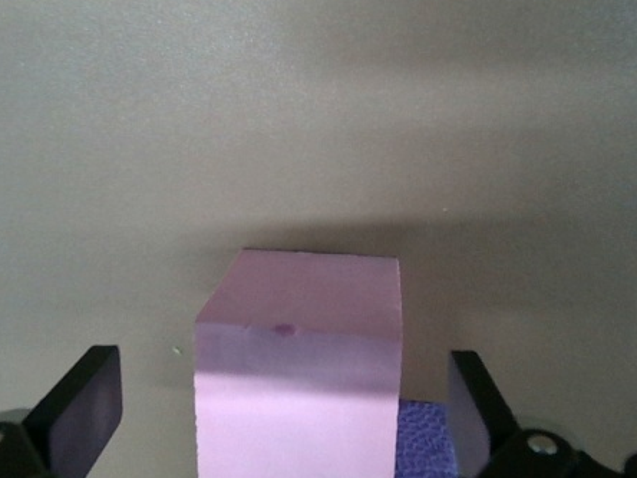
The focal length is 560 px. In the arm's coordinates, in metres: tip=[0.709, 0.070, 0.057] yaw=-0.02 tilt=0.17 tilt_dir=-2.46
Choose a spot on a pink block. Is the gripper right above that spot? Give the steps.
Pink block: at (297, 391)
Going straight down, the gripper lands at: (285, 376)
Gap right in the image ≈ 0.003 m
Gap up in the image ≈ -0.004 m
Image right, in the arm's axes = (cos(yaw), sin(yaw)) = (cos(-0.02), sin(-0.02)) = (1.000, -0.020)
Image up, in the arm's axes = (-sin(yaw), cos(yaw)) = (0.020, 1.000)
Move = gap right × image right + gap up × image up = 0.003 × (1.000, -0.020) + (-0.004) × (0.020, 1.000) = (0.003, -0.004) m
Target = tip + move = (0.709, 0.070) + (0.003, -0.004) = (0.712, 0.066) m
Length of the move = √(0.003² + (-0.004)²) = 0.005 m
Lined up (within 0.02 m)? 0.005 < 0.02, so yes
